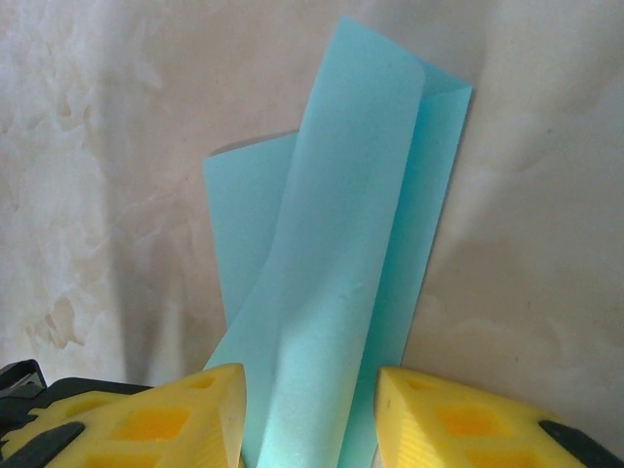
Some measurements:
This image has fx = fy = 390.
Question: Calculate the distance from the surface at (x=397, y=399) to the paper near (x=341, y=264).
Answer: 0.030 meters

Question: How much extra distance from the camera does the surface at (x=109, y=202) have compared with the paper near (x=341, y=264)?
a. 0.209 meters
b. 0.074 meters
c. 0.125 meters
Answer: b. 0.074 meters

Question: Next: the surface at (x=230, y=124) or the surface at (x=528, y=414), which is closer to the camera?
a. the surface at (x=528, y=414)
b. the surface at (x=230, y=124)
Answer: a. the surface at (x=528, y=414)

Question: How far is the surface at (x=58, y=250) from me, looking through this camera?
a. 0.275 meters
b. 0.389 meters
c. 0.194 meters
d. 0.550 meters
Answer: c. 0.194 meters

